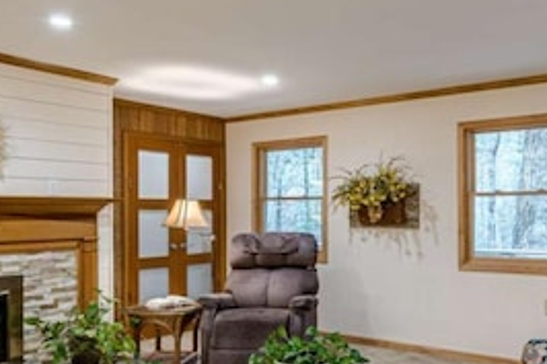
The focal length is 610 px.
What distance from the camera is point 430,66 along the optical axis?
4.50m

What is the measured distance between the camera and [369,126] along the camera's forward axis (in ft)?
18.8

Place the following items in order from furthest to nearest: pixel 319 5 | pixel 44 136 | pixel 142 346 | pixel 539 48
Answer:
pixel 142 346 > pixel 44 136 > pixel 539 48 > pixel 319 5

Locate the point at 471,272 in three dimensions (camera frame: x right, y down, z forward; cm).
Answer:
(168, 77, 498)

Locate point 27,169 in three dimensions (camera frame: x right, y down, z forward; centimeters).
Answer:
(-175, -8, 463)

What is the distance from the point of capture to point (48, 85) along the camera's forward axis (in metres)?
4.80

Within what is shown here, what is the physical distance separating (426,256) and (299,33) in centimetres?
247

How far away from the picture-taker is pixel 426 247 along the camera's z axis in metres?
5.28

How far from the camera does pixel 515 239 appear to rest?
16.0ft

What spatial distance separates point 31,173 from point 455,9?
3175mm

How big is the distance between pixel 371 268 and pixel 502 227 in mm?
1297

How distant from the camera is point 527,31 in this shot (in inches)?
142

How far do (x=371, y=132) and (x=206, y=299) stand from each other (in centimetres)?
222

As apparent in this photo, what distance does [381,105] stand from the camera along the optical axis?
223 inches

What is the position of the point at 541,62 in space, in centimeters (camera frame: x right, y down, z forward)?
(195, -86, 431)

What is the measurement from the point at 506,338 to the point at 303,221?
93.3 inches

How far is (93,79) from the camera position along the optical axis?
5.04 metres

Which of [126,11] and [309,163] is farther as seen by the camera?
[309,163]

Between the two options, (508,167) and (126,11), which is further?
(508,167)

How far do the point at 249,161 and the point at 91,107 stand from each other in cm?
200

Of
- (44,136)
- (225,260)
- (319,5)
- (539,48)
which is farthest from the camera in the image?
(225,260)

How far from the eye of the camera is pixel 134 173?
5.86 meters

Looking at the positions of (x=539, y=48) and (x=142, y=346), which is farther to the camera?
(x=142, y=346)
